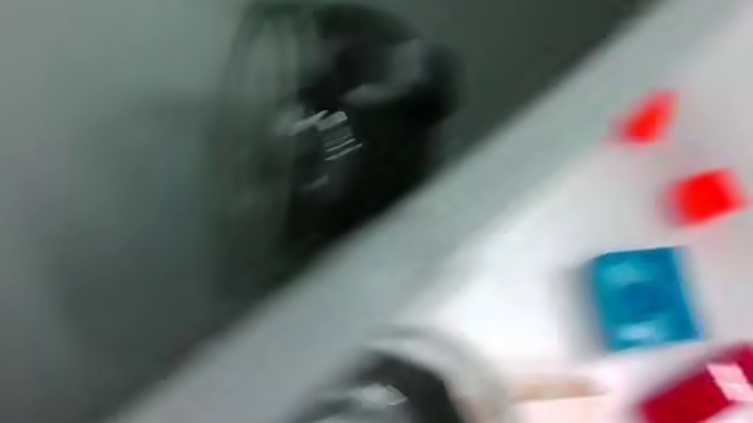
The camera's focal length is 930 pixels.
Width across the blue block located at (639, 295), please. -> Approximately 3.1 cm
